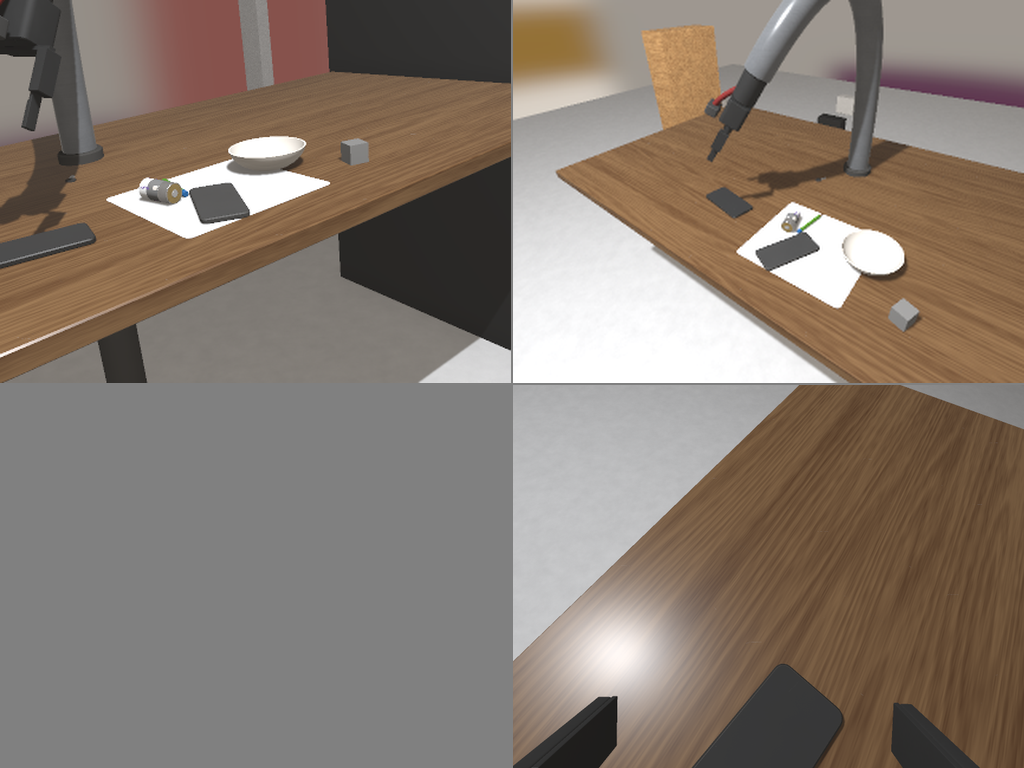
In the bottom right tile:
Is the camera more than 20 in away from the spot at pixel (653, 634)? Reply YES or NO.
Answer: NO
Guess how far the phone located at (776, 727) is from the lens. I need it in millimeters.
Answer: Around 236 mm
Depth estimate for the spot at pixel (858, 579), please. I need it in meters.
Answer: Around 0.320 m
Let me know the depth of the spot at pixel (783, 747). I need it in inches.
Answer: Around 9.0 in
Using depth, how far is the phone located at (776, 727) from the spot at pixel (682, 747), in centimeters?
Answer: Around 7.7 cm
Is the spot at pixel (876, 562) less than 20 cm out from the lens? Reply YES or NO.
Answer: NO
